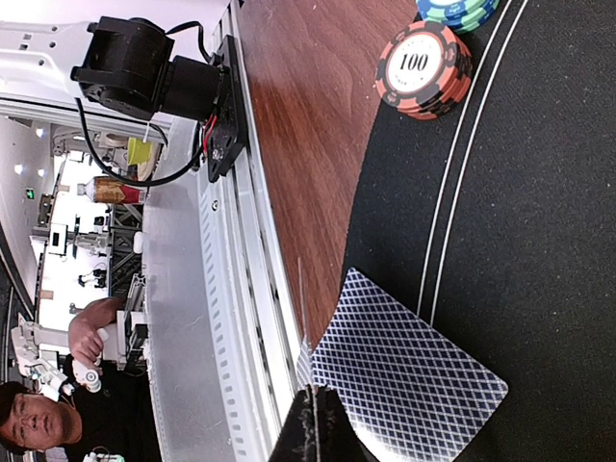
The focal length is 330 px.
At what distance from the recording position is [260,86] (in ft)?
0.864

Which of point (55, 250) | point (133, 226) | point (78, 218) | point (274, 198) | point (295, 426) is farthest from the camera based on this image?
point (133, 226)

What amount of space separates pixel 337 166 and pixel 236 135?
0.131m

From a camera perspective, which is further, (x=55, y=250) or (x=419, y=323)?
(x=55, y=250)

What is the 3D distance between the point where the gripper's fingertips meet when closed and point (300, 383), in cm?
8.2

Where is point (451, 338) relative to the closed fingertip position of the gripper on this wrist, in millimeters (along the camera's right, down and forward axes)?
(47, -16, 10)

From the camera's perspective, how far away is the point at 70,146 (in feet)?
3.087

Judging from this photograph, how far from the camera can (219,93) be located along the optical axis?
0.295 meters

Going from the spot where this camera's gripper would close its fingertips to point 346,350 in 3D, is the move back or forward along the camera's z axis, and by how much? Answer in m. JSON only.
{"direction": "forward", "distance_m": 0.047}

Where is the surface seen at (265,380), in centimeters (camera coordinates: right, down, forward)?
(-3.2, 10.3, 20.3)

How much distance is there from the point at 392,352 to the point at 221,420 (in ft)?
0.684

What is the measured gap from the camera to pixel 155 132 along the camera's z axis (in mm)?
573

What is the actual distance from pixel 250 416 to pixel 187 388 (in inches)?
6.69

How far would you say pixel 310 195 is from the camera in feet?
0.605

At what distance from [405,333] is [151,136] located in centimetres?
62.1

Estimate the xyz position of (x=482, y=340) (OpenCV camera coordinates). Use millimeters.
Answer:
(56, 37, 93)

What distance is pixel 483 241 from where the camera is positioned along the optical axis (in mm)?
98

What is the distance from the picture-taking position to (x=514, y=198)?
90mm

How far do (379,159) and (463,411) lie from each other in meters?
0.108

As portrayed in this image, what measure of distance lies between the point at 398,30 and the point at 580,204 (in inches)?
4.74

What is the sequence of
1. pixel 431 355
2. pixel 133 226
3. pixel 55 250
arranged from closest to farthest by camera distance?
pixel 431 355, pixel 55 250, pixel 133 226

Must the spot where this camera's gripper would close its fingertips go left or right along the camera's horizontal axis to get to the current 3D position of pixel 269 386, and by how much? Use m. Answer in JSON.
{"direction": "left", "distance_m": 0.031}

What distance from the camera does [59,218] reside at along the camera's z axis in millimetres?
2642

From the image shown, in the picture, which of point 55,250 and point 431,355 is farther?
point 55,250

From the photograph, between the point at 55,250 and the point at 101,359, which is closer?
the point at 101,359

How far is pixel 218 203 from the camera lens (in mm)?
290

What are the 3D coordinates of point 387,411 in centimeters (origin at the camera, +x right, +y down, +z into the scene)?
(3.0, 7.5, 11.6)
